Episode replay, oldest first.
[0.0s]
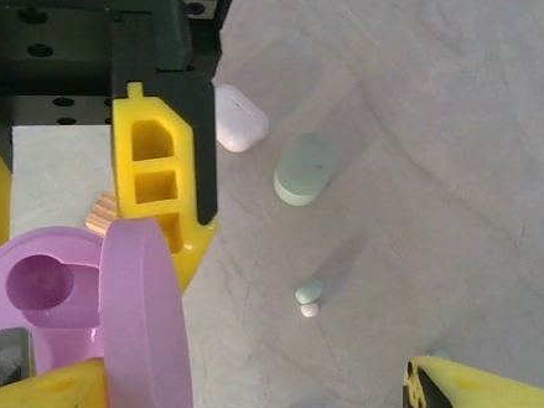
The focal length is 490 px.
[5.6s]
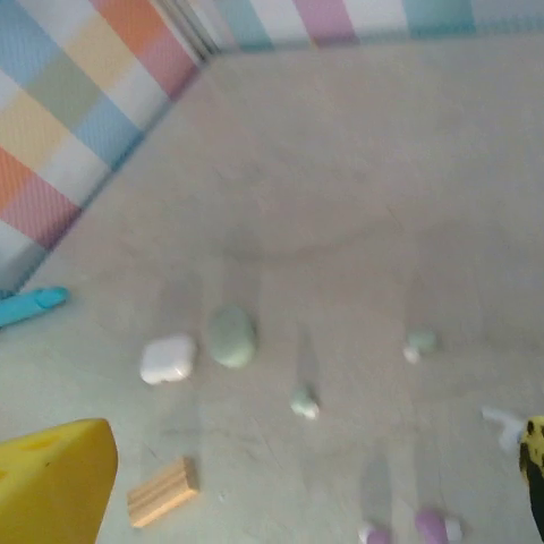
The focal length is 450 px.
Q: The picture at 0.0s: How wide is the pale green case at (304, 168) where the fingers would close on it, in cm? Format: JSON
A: {"result_cm": 4.1}
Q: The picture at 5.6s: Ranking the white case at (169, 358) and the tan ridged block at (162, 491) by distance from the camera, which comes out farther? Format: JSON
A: {"result": "white case"}
